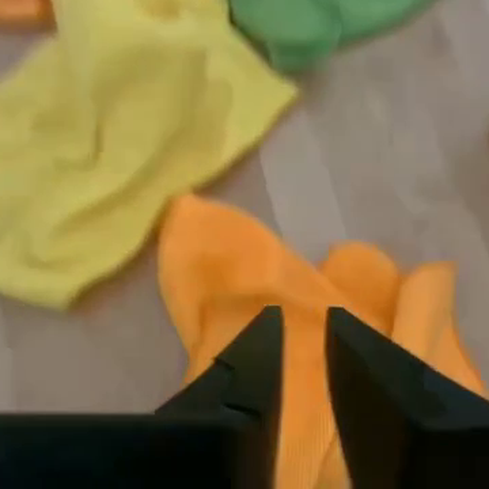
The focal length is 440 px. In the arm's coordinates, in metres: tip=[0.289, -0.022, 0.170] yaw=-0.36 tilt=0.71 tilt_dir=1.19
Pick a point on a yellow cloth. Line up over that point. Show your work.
Yellow cloth: pixel (141, 101)
Where the gripper would land: (277, 372)
Gap right in the picture ≈ -0.088 m
Gap up in the picture ≈ 0.160 m
Picture right, in the arm's axes = (cos(yaw), sin(yaw)) = (cos(-0.36), sin(-0.36)) = (0.936, -0.352)
Picture up, in the arm's axes = (-sin(yaw), cos(yaw)) = (0.352, 0.936)
Move = gap right × picture right + gap up × picture up = -0.088 × (0.936, -0.352) + 0.160 × (0.352, 0.936) = (-0.026, 0.181) m
Goal = tip + move = (0.289, -0.022) + (-0.026, 0.181) = (0.263, 0.159) m
Distance to move = √((-0.026)² + 0.181²) = 0.183 m
Already lined up (within 0.02 m)? 0.183 ≥ 0.02, so no
